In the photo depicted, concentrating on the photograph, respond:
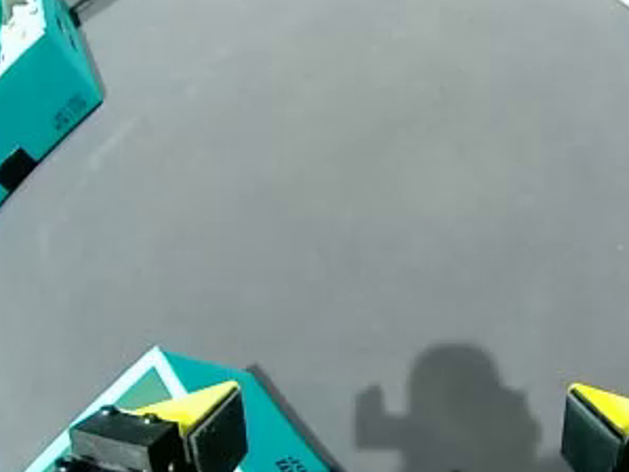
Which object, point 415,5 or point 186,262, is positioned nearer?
point 186,262

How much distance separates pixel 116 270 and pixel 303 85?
0.27m

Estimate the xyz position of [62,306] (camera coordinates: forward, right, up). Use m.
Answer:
(0.425, -0.280, -0.074)

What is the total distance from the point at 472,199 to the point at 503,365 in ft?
0.48

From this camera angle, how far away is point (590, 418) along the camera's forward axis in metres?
0.08

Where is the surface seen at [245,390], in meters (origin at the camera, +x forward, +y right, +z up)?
(0.317, -0.056, -0.113)

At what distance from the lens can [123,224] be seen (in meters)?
0.44

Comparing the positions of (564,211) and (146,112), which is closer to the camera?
(564,211)

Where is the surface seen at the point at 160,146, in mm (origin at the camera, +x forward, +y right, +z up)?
(468, -174, 96)

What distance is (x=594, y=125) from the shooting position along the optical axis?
1.200 ft

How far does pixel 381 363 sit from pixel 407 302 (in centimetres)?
5.3

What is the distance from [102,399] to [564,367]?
32.9 cm

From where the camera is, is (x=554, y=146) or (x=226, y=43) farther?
(x=226, y=43)

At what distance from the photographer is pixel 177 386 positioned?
219mm

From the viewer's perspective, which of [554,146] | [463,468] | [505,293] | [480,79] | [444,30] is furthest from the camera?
[444,30]

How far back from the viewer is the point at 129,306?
40.5 centimetres

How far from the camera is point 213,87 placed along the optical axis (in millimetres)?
484

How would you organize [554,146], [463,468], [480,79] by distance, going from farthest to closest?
[480,79] > [554,146] > [463,468]

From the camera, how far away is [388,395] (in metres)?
0.33

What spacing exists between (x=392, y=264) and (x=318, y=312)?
0.238ft

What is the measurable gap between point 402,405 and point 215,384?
143mm

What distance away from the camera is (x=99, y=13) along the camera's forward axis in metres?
0.63

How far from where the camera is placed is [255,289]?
381 millimetres
